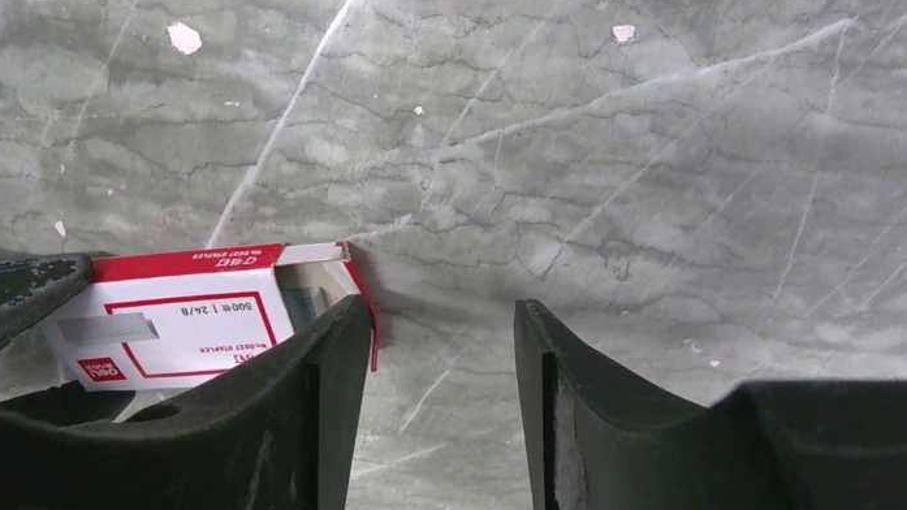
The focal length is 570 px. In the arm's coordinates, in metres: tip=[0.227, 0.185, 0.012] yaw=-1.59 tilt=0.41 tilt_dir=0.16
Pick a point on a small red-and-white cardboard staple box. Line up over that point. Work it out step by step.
Small red-and-white cardboard staple box: pixel (178, 314)
Going straight down, the gripper lands at: (444, 298)
Offset right in the image ≈ -0.069 m
Offset up in the image ≈ 0.000 m
Image right, in the arm's axes = (cos(yaw), sin(yaw)) = (cos(-1.59), sin(-1.59)) = (-0.019, -1.000)
Image up, in the arm's axes = (-sin(yaw), cos(yaw)) = (1.000, -0.019)
Move = offset right · image right + offset up · image up = -0.069 · (-0.019, -1.000) + 0.000 · (1.000, -0.019) = (0.001, 0.069) m
Goal = tip + move = (0.227, 0.185) + (0.001, 0.069) = (0.228, 0.254) m
Length of the move = √(0.001² + 0.069²) = 0.069 m
Lined up already (within 0.02 m)? 0.069 ≥ 0.02, so no
